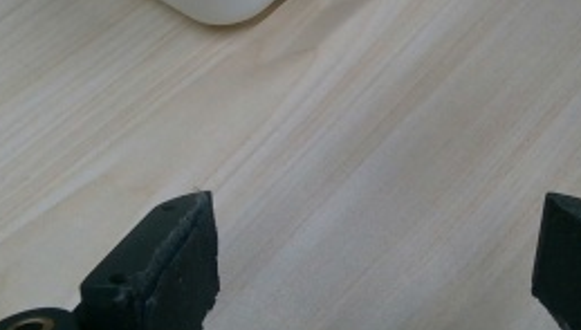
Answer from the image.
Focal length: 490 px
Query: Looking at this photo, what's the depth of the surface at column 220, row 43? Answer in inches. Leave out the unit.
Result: 8.1
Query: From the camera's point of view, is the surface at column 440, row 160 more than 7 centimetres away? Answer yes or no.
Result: yes
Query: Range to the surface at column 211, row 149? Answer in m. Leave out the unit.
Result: 0.177
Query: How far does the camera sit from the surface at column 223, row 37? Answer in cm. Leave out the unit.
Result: 20.7
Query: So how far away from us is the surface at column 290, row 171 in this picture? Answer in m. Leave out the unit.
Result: 0.167
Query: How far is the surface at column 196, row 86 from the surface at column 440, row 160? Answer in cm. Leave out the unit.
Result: 9.8
